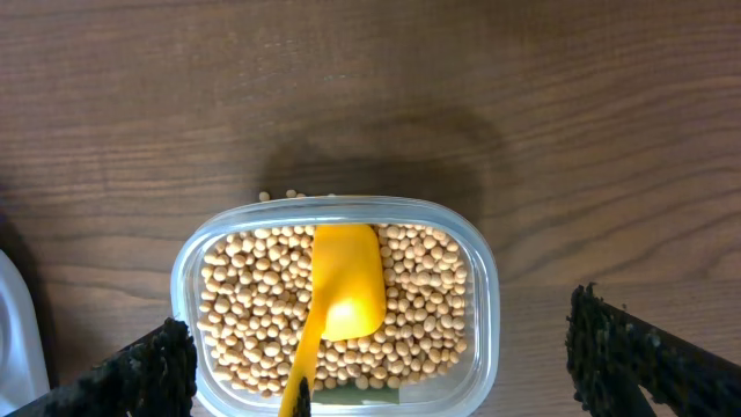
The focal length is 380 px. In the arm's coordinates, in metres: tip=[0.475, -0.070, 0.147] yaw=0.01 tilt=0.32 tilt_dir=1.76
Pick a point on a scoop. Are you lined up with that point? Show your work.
Scoop: at (349, 289)
Spot straight below the gripper: (379, 250)
Gap right in the image ≈ -0.014 m
Gap up in the image ≈ -0.015 m
Image right, in the arm's axes = (cos(yaw), sin(yaw)) = (cos(0.01), sin(0.01)) = (1.000, 0.010)
Image up, in the arm's axes = (-sin(yaw), cos(yaw)) = (-0.010, 1.000)
Move = gap right × image right + gap up × image up = -0.014 × (1.000, 0.010) + (-0.015) × (-0.010, 1.000) = (-0.014, -0.015) m
New position = tip + move = (0.475, -0.070) + (-0.014, -0.015) = (0.461, -0.085) m
Length of the move = √((-0.014)² + (-0.015)²) = 0.021 m
Lined up (within 0.02 m)? 0.021 ≥ 0.02, so no
